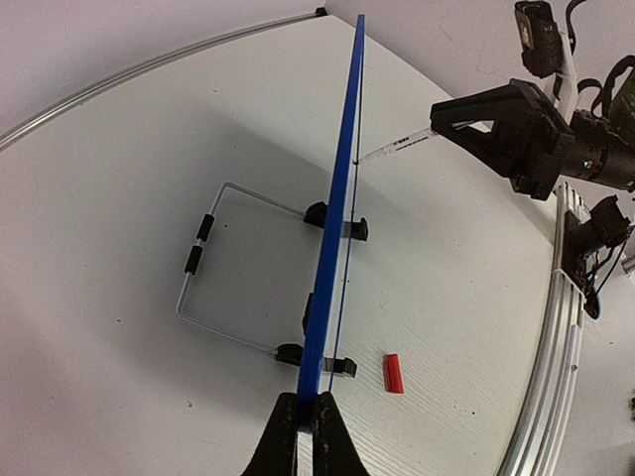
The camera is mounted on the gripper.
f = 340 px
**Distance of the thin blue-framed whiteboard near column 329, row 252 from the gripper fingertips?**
4.8 centimetres

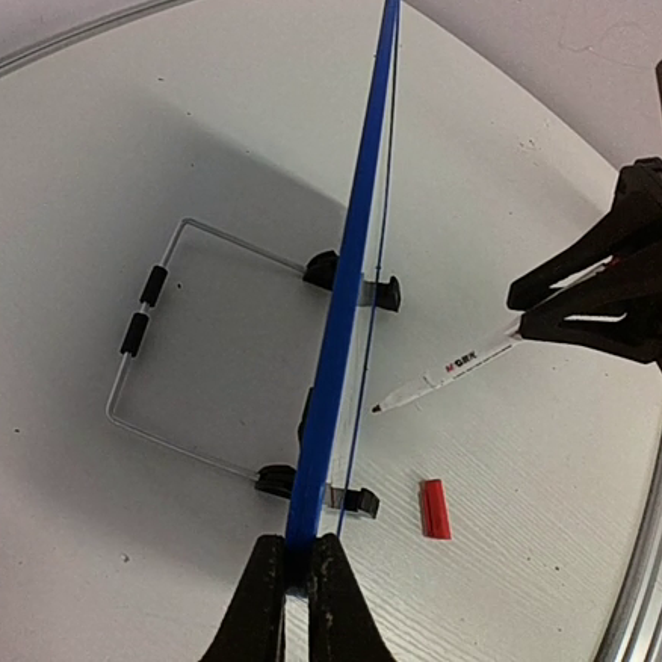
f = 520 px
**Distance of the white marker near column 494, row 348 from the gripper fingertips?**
14.7 centimetres

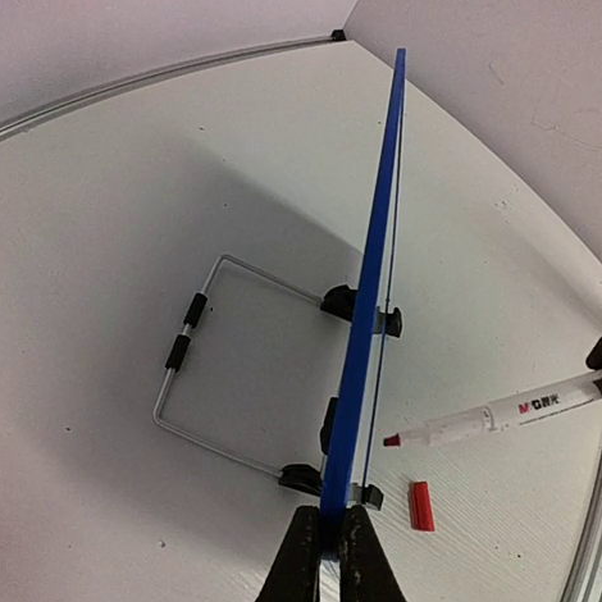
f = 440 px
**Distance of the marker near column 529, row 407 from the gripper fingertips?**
7.2 centimetres

